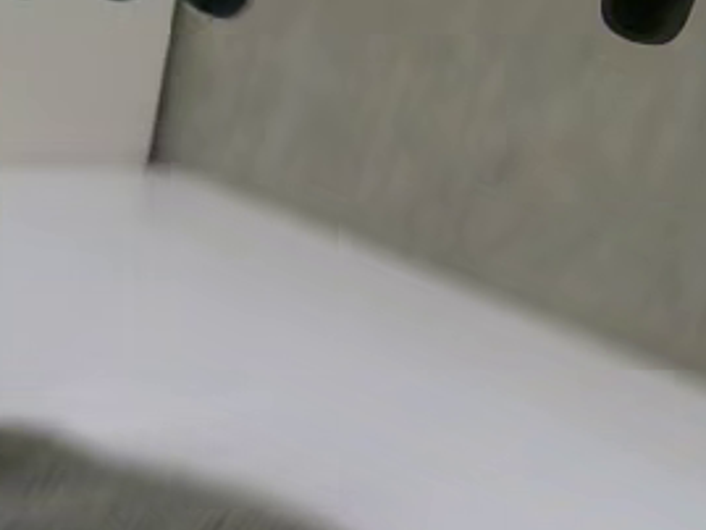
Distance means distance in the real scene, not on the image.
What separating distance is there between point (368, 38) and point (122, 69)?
232mm

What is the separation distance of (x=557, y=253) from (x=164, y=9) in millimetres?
426

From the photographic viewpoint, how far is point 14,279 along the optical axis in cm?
61.8

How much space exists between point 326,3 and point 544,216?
0.26 meters

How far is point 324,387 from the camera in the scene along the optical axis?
55.8cm

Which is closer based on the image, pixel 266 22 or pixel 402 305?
pixel 402 305

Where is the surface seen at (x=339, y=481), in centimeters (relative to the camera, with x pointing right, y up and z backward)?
(-0.6, -9.7, -46.0)

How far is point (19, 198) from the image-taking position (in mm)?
775

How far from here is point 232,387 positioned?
1.756 feet

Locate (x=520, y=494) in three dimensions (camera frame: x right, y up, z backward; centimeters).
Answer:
(7.8, -10.7, -47.8)

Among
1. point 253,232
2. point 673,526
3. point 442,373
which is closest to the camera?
point 673,526

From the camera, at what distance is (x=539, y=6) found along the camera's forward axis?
0.74 metres

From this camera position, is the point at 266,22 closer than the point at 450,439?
No

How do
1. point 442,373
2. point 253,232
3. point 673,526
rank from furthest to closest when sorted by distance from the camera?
1. point 253,232
2. point 442,373
3. point 673,526

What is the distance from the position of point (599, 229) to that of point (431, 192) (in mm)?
140

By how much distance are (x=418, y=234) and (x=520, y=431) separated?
287 mm

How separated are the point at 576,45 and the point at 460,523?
15.83 inches

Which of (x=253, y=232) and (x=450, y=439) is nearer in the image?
(x=450, y=439)

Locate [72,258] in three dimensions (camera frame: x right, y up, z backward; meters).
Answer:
(-0.183, 0.004, -0.671)

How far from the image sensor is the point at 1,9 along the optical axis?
2.652ft

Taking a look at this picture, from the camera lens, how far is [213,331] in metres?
0.60

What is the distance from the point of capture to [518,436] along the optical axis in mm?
544

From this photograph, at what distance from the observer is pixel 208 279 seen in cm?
69.6
